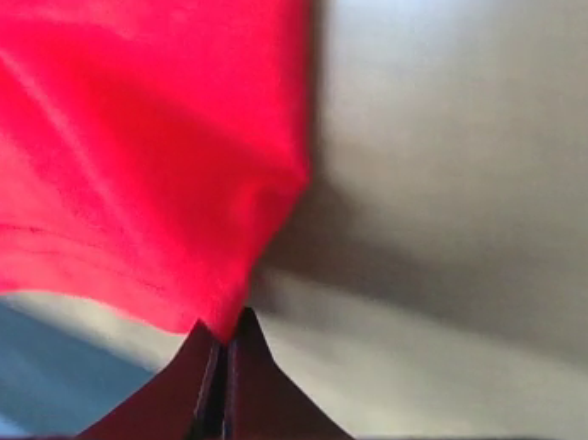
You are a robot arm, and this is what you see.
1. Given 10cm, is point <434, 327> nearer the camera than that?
No
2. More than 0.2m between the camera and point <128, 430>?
No
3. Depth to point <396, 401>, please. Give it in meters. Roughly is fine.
Looks like 0.17m.
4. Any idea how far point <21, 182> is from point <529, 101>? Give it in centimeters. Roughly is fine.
Estimated: 12cm.
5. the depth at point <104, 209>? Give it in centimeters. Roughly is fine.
It's 15cm away.
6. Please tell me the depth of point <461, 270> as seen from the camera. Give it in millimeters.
Maybe 133mm.
